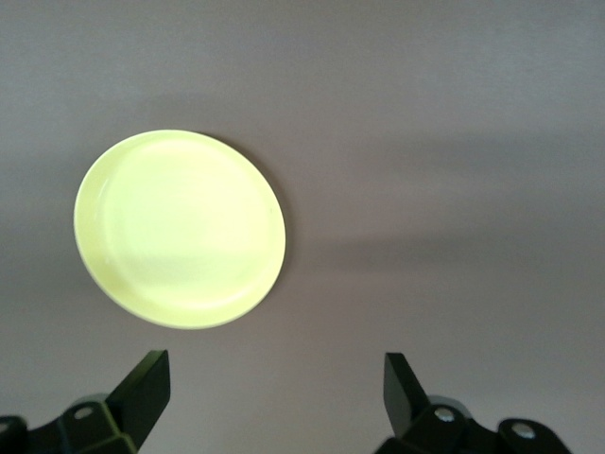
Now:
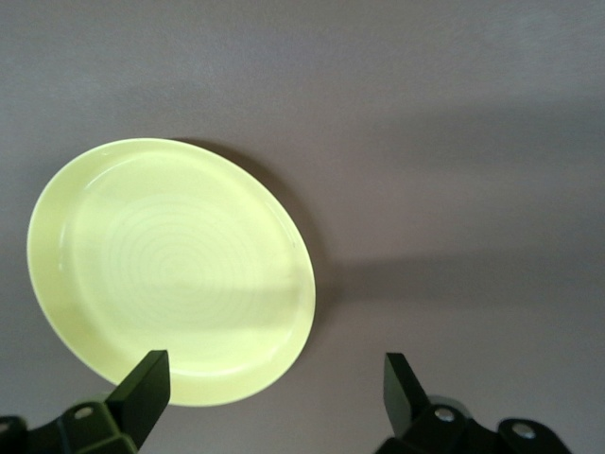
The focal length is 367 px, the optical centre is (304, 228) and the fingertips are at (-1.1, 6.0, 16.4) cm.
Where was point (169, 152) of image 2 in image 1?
[190, 141]
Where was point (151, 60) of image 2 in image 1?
[179, 75]
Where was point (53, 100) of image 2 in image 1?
[103, 99]
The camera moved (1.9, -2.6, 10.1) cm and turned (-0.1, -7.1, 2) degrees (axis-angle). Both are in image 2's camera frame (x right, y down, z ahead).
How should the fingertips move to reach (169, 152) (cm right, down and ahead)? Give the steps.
In image 1: (190, 141)
Lens distortion: small
Corrected for the turn = (190, 141) rotated by (0.1, 7.1, -2) degrees = (235, 146)
Disparity in x = 235 - 169 = 66 px
Pixels from centre = 235 - 304 = -69 px
Depth = (focal length × move right - pixels from centre × move ahead) / disparity = (367 × 1.9 - (-69) × 10.1) / 66 = (697.3 - (-696.9)) / 66 = 1394.2 / 66 = 21.1 cm
Right of the camera = (x - centre x) × depth / focal length = (169 - 304) × 21.1 / 367 = -7.8 cm
Down from the camera = (y - centre y) × depth / focal length = (152 - 228) × 21.1 / 367 = -4.4 cm
Offset = (right, down, depth) - fingertips = (-7.8, -4.4, 21.1) - (-1.1, 6.0, 16.4) = (-6.7, -10.4, 4.7) cm
Is that point where the fingertips would close? no
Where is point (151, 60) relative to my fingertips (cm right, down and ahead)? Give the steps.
In image 1: (179, 75)
Lens distortion: small
Corrected for the turn = (179, 75) rotated by (0.1, 7.1, -2) degrees = (223, 83)
Disparity in x = 223 - 151 = 72 px
Pixels from centre = 223 - 304 = -81 px
Depth = (focal length × move right - pixels from centre × move ahead) / disparity = (367 × 1.9 - (-81) × 10.1) / 72 = (697.3 - (-818.1)) / 72 = 1515.4 / 72 = 21.0 cm
Right of the camera ≈ -8.9 cm
Down from the camera ≈ -9.8 cm
Offset = (right, down, depth) - fingertips = (-8.9, -9.8, 21.0) - (-1.1, 6.0, 16.4) = (-7.8, -15.8, 4.6) cm
Is that point where the fingertips would close? no
